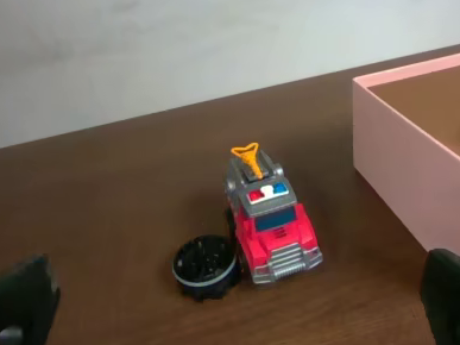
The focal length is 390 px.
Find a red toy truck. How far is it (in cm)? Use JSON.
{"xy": [268, 224], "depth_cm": 28.6}
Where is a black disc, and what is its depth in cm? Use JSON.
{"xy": [206, 265], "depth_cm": 30.3}
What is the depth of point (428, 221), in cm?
29.0
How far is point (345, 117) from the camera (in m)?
0.515
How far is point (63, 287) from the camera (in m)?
0.332
